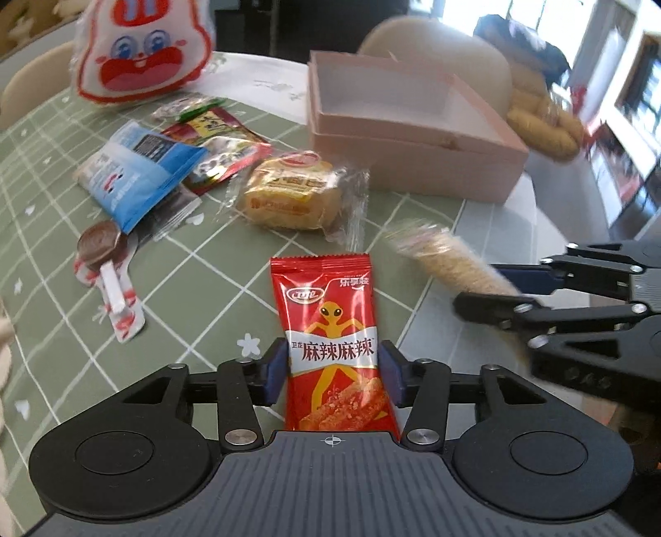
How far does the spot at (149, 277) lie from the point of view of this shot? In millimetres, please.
185 millimetres

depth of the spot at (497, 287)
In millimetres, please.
154 millimetres

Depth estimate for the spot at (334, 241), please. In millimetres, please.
220 millimetres

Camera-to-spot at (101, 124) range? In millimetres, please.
304 millimetres

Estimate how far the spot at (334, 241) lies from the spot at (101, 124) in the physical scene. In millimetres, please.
382 millimetres

